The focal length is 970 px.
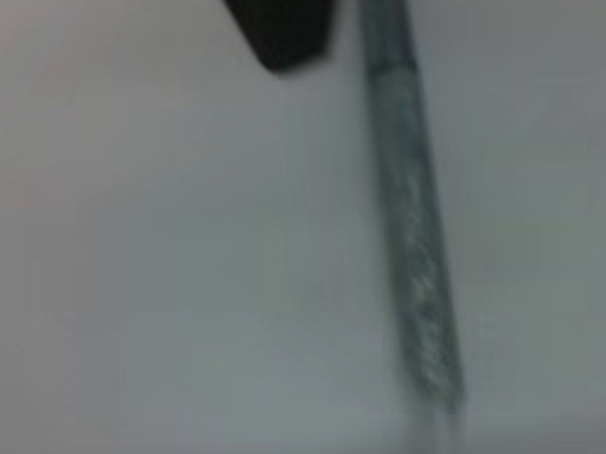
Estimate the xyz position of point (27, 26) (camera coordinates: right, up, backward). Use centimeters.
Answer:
(-7.0, 5.1, -26.4)

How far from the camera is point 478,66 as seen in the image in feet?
0.848

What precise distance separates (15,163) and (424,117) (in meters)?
0.104

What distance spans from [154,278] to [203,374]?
2.7cm

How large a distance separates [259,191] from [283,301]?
0.029 m

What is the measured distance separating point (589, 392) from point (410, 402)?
0.045 metres

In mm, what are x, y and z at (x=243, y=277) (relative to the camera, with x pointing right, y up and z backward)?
(-15, -13, -244)

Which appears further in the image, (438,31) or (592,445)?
(438,31)

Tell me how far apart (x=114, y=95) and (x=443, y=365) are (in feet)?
0.360

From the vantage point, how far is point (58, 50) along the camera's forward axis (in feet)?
0.860

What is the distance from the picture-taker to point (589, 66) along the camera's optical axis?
258mm

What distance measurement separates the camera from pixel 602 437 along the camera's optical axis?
23.1 centimetres

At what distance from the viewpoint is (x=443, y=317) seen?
0.230 metres

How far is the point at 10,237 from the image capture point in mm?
249

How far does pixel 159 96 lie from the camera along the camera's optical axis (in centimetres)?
25.8

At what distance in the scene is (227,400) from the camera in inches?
9.30

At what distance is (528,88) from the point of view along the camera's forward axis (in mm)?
256

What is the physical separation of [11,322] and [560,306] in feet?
0.444

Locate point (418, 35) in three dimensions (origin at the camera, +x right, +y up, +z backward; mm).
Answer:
(31, 51, -261)
